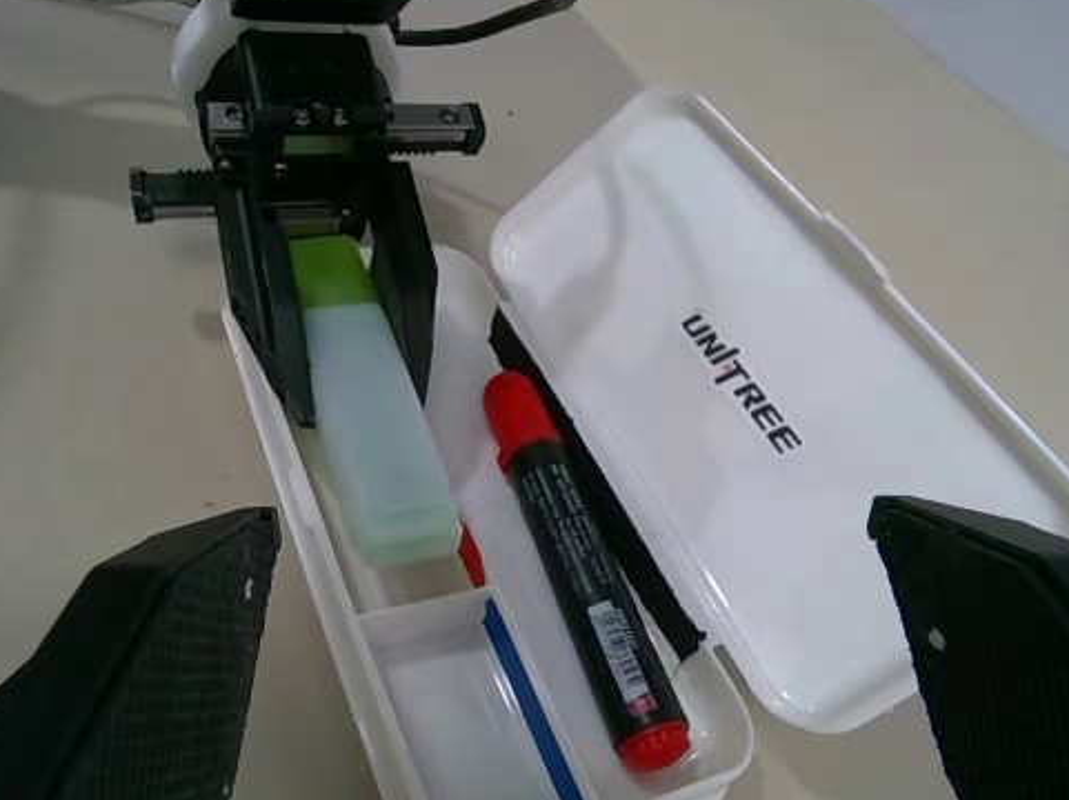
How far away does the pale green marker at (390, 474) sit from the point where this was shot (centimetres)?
22.4 cm
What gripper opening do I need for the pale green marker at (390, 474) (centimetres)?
2.6 cm
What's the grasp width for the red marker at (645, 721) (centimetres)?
1.7 cm
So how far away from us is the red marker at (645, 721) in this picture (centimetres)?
20.8 cm
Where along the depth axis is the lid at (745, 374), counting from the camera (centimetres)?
24.6 cm
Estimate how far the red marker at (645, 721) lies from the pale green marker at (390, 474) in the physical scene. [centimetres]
8.7 cm
